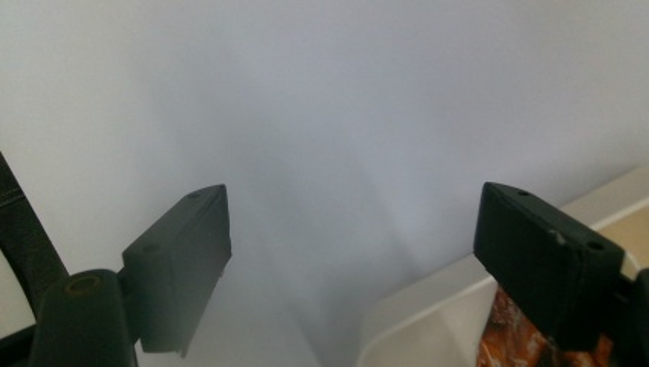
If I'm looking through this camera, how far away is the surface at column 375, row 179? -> approximately 204 mm
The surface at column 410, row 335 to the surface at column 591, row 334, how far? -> approximately 157 mm
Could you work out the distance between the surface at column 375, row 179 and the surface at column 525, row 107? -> approximately 99 mm
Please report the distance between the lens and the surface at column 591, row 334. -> approximately 68 mm
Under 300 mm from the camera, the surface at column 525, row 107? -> yep
